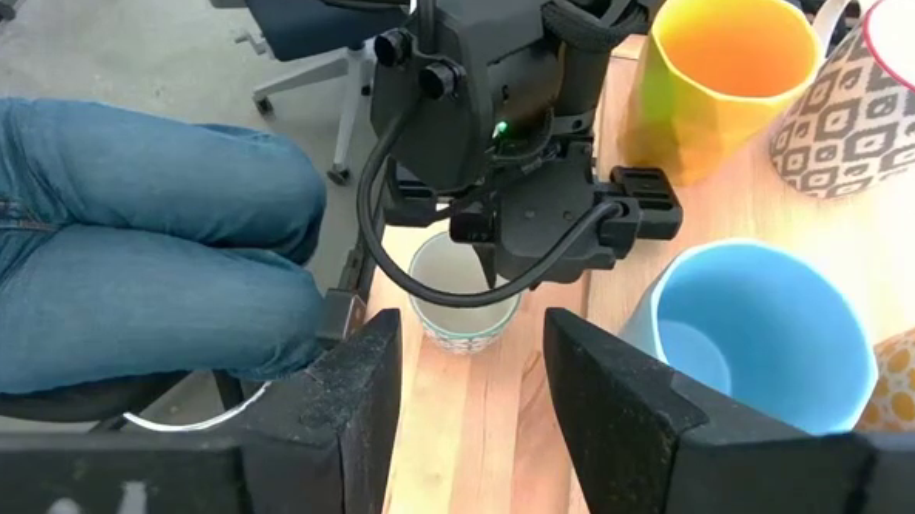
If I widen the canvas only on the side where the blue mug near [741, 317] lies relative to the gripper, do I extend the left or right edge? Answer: Right.
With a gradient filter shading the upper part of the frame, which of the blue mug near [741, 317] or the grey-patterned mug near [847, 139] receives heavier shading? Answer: The grey-patterned mug.
